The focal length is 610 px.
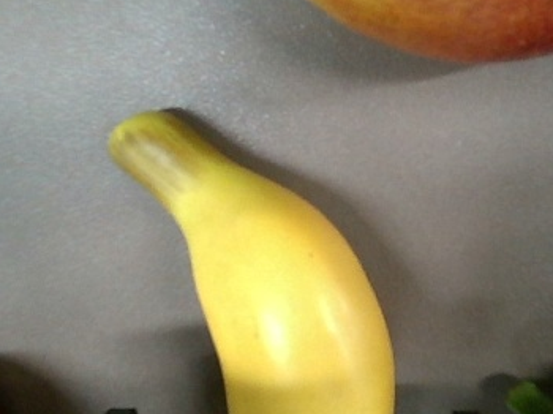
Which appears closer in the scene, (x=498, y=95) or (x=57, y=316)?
(x=498, y=95)

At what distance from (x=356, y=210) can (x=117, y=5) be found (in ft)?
0.244

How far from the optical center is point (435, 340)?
0.154m

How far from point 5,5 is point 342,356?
0.375 feet

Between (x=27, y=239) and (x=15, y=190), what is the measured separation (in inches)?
0.53

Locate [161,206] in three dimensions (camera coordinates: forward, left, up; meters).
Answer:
(0.159, 0.029, 0.000)

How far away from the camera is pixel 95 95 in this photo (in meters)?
0.154

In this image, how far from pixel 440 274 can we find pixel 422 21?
0.071 meters

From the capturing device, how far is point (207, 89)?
14.9 cm

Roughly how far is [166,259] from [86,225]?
23 mm

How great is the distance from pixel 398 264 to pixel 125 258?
71 mm

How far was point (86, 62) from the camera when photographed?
0.501 ft

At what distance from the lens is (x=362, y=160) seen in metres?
0.146

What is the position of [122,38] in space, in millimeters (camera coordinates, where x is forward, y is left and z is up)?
(149, 36, 40)

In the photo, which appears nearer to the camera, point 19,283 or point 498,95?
point 498,95

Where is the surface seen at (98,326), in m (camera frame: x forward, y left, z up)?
(0.172, 0.048, -0.033)

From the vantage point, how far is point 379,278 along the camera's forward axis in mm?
153

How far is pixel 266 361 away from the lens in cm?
13.0

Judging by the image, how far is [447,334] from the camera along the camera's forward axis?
0.503 feet

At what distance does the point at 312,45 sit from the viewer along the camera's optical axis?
0.142m
